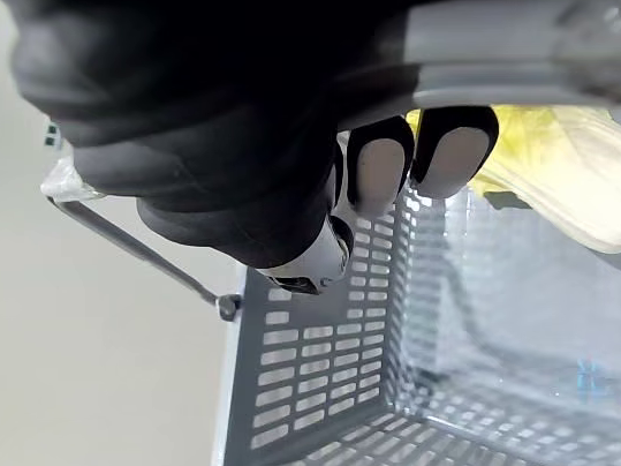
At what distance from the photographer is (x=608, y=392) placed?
248mm

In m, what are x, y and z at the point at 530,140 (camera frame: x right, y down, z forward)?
(0.146, -0.061, 0.235)

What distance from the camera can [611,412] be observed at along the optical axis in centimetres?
24.4

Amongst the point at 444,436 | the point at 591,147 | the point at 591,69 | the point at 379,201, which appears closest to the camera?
the point at 591,69

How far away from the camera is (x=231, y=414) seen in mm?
239

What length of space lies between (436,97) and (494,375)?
29.8cm

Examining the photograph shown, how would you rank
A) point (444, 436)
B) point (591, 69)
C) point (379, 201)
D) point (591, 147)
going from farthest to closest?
point (444, 436) > point (591, 147) > point (379, 201) > point (591, 69)

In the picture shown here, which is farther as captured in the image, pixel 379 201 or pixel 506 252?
pixel 506 252

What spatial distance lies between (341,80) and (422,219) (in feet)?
1.02

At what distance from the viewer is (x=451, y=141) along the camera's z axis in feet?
0.30

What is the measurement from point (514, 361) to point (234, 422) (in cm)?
23.1

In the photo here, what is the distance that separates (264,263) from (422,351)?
0.946 ft

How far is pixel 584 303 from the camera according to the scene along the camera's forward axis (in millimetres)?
266

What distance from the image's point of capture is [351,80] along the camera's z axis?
0.07 m

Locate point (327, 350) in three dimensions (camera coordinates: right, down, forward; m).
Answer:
(0.016, 0.106, 0.309)

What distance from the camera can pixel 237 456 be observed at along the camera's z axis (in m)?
0.24

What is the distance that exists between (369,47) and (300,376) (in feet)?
0.89

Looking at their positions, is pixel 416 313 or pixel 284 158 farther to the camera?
pixel 416 313

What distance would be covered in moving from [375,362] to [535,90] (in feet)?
1.06

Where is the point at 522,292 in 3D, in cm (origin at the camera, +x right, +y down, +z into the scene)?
(17.8, 5.0, 29.1)

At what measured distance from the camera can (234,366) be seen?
0.793 ft

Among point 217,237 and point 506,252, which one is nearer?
point 217,237

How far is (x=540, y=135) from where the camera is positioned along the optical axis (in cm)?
23.1
